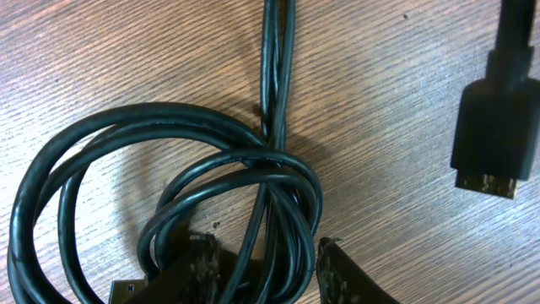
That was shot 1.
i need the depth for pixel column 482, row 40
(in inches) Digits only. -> 6.0
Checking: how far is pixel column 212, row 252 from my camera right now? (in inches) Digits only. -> 3.5
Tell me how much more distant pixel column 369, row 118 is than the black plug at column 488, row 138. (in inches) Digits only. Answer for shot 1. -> 3.5
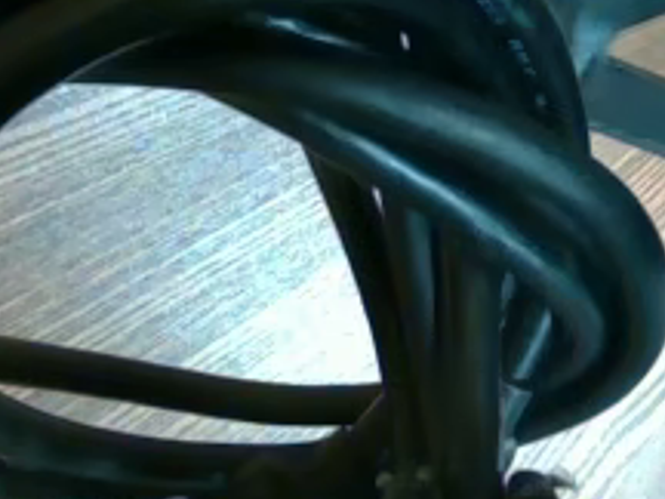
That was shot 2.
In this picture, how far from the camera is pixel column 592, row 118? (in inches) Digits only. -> 5.2
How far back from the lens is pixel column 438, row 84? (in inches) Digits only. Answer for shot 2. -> 3.0
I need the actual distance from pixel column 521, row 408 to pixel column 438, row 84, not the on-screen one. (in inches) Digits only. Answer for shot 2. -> 1.4
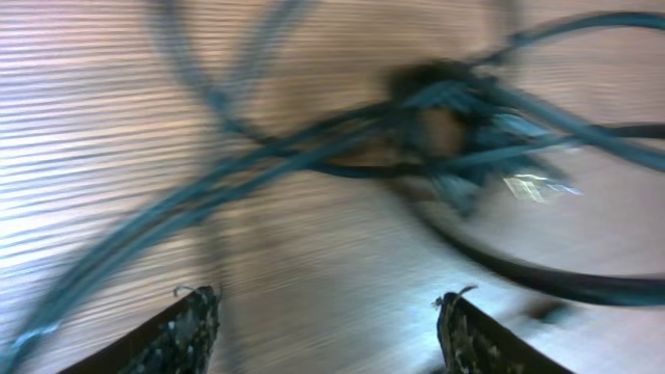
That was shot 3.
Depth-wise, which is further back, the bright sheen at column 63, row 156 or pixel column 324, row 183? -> pixel column 324, row 183
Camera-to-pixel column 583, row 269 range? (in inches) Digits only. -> 9.0
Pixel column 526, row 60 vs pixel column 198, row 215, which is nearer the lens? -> pixel column 198, row 215
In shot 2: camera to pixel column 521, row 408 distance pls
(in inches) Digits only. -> 3.8
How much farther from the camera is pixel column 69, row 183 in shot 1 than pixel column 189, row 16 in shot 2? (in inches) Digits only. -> 1.6
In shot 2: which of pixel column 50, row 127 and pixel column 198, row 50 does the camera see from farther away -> pixel column 50, row 127
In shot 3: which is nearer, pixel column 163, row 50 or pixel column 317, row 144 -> pixel column 163, row 50
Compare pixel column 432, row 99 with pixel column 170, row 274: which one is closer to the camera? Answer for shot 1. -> pixel column 170, row 274
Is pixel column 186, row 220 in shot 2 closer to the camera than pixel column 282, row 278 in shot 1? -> nope
